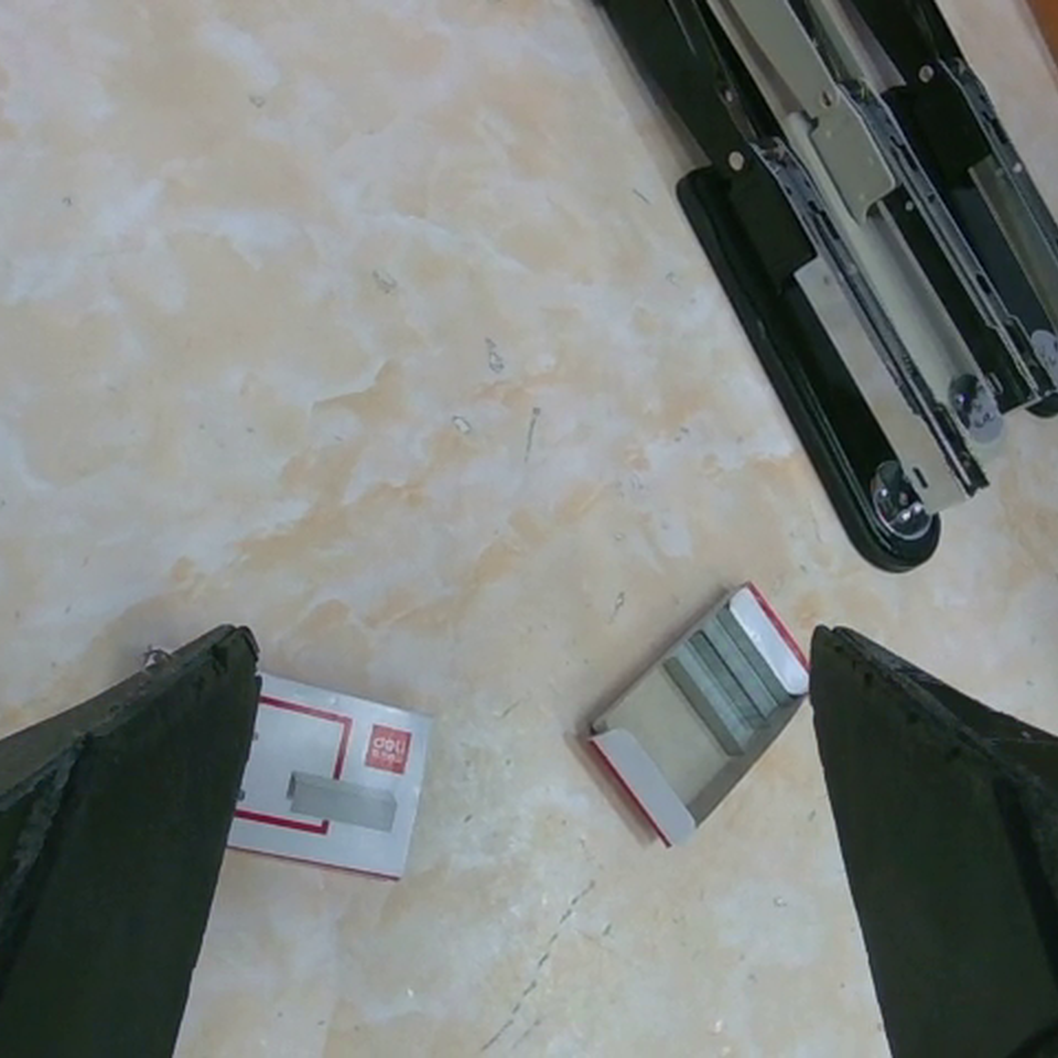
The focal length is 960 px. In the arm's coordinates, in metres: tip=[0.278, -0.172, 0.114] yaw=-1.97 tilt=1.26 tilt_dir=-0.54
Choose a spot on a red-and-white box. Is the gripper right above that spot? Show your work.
Red-and-white box: pixel (338, 750)
Where the gripper would land: (377, 731)
Error right in the image ≈ -0.010 m
Error up in the image ≈ -0.005 m
Image right, in the arm's axes = (cos(yaw), sin(yaw)) = (cos(-1.97), sin(-1.97)) = (-0.389, -0.921)
Image up, in the arm's axes = (-sin(yaw), cos(yaw)) = (0.921, -0.389)
Move = error right · image right + error up · image up = -0.010 · (-0.389, -0.921) + (-0.005) · (0.921, -0.389) = (-0.001, 0.011) m
Goal = tip + move = (0.278, -0.172) + (-0.001, 0.011) = (0.277, -0.161) m
Length of the move = √((-0.001)² + 0.011²) = 0.011 m
Lined up (within 0.02 m)? 0.011 < 0.02, so yes
